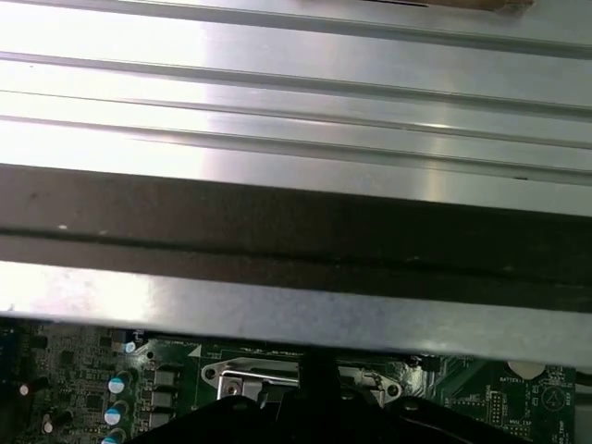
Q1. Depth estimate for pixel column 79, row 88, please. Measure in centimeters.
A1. The depth is 22.1 centimeters.

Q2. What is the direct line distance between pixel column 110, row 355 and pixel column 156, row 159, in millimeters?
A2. 113 millimeters or so.

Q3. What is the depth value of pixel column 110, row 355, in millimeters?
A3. Maybe 188 millimeters.

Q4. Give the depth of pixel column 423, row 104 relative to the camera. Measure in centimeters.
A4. I'd estimate 22.4 centimeters.

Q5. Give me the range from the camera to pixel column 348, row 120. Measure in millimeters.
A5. Looks like 224 millimeters.

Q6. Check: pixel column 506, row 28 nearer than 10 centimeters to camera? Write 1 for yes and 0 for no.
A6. 0

